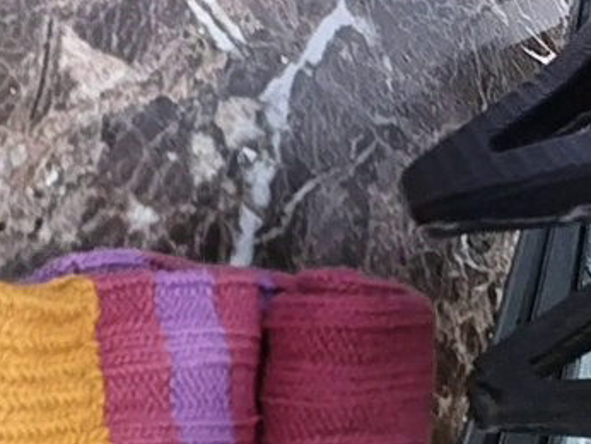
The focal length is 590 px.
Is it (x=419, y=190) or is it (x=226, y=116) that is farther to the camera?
(x=226, y=116)

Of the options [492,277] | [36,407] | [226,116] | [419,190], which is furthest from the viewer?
[492,277]

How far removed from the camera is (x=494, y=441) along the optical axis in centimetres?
15.6

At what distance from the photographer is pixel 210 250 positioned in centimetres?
10.9

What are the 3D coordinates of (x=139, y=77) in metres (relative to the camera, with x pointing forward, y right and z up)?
(0.110, -0.030, 0.028)

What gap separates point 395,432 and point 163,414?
1.37 inches

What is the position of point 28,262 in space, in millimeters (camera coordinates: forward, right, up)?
(85, -42, -5)

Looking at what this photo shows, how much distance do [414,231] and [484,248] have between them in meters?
0.04

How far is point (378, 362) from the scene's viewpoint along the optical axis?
0.08m

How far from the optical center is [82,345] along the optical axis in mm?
73

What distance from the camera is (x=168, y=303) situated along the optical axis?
0.08 meters

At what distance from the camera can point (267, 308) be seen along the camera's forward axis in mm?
88

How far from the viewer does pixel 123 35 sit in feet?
0.36

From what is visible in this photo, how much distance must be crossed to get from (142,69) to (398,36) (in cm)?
9.9

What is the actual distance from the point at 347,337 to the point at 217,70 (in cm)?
6.9

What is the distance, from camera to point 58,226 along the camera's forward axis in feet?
0.30

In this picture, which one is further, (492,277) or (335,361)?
(492,277)

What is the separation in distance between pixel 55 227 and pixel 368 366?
54 mm

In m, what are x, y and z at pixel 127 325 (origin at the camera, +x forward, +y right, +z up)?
(0.077, -0.023, -0.014)

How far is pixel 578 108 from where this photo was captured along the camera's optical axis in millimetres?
89

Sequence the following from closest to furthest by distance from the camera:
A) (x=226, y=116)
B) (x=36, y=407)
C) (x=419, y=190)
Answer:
(x=36, y=407) < (x=419, y=190) < (x=226, y=116)

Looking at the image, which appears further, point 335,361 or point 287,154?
point 287,154

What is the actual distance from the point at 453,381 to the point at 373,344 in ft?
0.25
